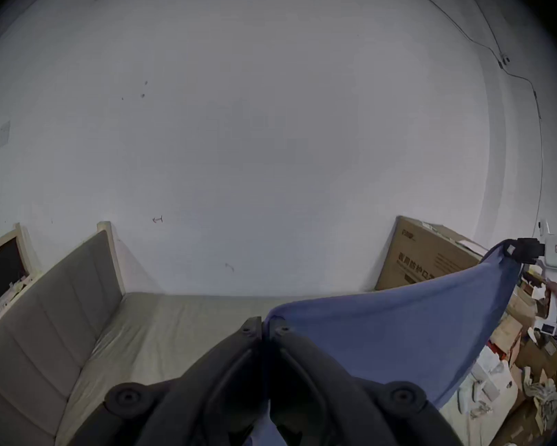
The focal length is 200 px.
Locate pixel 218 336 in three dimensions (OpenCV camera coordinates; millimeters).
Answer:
(-235, 450, 666)

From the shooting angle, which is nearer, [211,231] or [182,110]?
[182,110]

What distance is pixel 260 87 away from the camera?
68.3cm

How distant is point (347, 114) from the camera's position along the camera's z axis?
79.2 centimetres

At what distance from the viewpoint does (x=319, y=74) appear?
710 mm

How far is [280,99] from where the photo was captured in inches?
28.17

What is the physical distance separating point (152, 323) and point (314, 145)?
40.88 inches

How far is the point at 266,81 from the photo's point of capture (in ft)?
2.225

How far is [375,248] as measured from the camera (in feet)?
3.491

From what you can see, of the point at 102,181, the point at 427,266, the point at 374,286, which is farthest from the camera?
the point at 374,286

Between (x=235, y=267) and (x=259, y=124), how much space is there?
650 millimetres

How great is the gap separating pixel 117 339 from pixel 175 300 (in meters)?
0.348

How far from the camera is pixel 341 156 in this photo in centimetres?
85.1

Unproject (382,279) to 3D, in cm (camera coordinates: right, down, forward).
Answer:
(67.4, 34.7, 110.9)

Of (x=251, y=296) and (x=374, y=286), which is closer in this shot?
(x=251, y=296)

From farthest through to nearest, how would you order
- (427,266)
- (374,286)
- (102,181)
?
(374,286), (427,266), (102,181)

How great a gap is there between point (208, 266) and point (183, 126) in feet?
2.068

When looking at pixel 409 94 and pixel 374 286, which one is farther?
pixel 374 286

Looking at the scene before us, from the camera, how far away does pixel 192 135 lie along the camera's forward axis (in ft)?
2.236

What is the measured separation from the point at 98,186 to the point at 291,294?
3.663 feet

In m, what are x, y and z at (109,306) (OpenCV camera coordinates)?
(-0.754, 0.361, 0.602)

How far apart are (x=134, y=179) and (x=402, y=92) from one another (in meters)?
1.421

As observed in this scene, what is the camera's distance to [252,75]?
658mm
